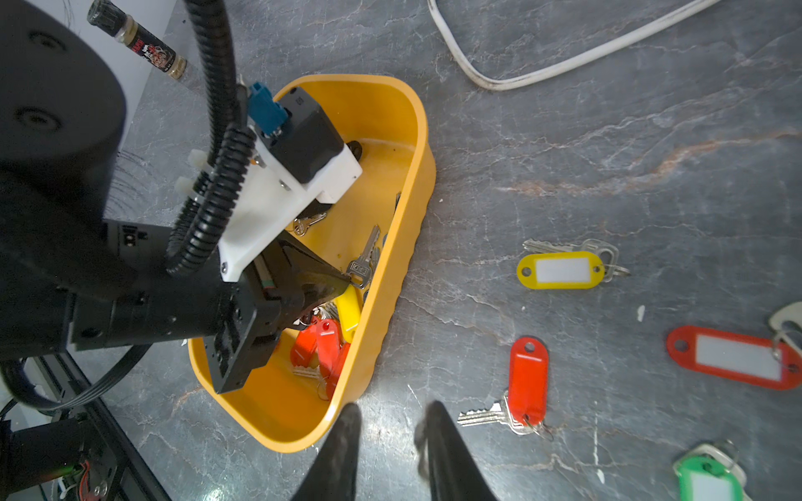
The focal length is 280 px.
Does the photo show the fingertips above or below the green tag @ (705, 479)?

Above

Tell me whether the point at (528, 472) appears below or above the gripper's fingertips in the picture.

Below

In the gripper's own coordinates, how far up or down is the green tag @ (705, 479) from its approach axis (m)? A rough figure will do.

0.07 m down

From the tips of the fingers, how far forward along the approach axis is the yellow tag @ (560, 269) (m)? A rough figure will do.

0.10 m

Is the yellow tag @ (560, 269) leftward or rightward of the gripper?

Right

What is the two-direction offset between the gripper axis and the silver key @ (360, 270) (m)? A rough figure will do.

0.03 m to the left, 0.04 m down

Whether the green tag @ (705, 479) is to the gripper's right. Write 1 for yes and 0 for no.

1

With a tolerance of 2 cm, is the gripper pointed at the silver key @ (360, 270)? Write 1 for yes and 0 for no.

0

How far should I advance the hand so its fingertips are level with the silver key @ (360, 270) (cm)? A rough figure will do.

15 cm

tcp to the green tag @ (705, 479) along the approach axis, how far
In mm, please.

15 mm

